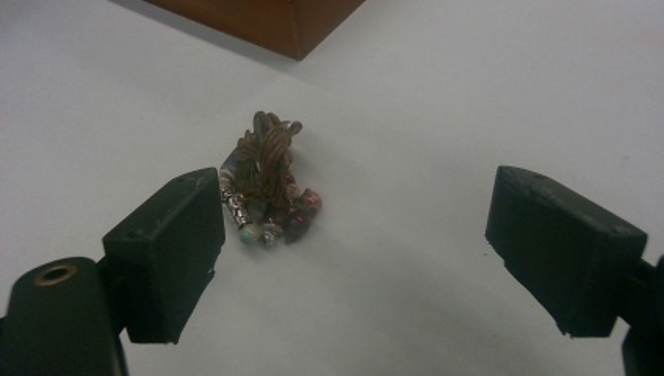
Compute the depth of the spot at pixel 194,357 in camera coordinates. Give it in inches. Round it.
approx. 5 inches
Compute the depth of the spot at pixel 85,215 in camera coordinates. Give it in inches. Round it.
approx. 6 inches
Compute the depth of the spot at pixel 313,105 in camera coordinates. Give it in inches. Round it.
approx. 7 inches
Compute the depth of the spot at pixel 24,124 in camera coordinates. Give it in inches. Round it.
approx. 7 inches
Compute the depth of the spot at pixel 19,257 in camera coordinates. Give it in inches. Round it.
approx. 6 inches
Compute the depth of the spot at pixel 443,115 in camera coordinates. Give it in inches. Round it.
approx. 7 inches
